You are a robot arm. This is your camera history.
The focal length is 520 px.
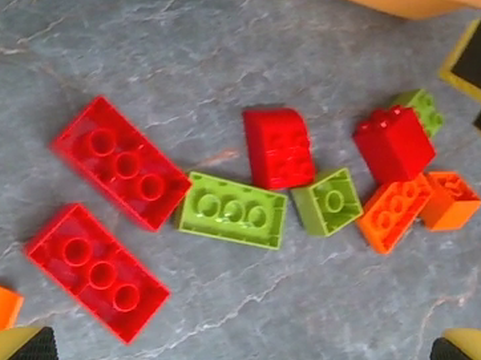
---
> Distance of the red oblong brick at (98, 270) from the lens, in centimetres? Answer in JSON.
{"result_cm": 23.9}
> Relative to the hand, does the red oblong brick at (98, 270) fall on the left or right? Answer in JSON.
{"result": "left"}
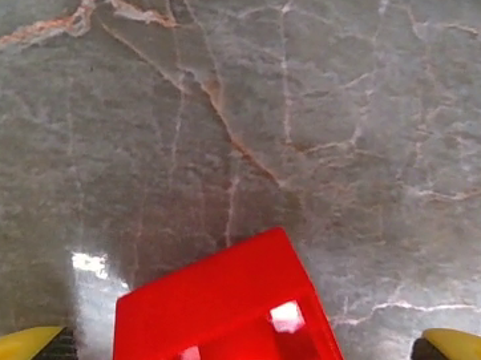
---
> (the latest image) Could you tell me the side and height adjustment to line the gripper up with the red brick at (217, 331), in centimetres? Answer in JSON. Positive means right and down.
{"right_cm": -0.4, "down_cm": -1.6}
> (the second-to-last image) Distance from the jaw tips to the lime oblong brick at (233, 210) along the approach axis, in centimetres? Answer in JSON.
{"result_cm": 18.1}
